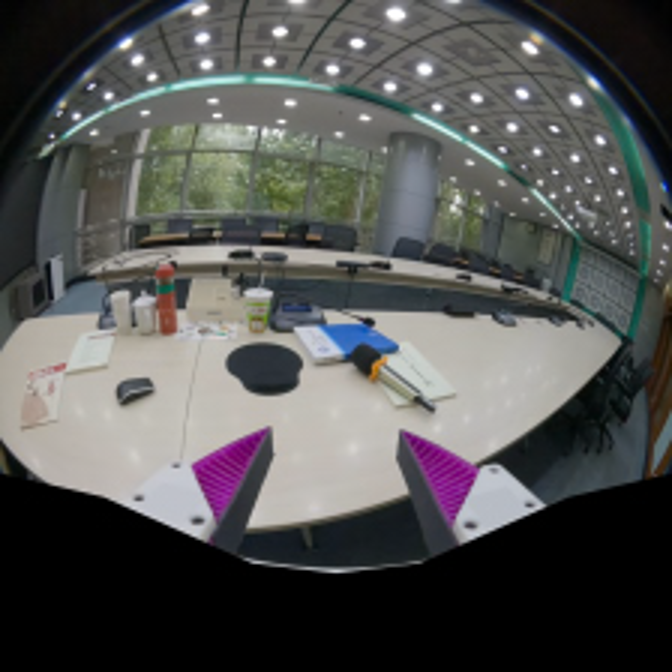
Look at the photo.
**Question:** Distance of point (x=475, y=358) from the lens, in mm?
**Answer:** Around 917 millimeters

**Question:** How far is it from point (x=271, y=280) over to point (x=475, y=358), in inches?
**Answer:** Around 64.7 inches

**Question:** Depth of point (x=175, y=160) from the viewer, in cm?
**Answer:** Around 358.5 centimeters

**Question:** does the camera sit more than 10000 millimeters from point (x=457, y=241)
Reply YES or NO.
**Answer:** NO

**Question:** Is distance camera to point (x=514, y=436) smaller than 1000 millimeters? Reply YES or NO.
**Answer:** YES

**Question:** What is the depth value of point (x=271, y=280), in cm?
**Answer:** Around 205.1 centimeters

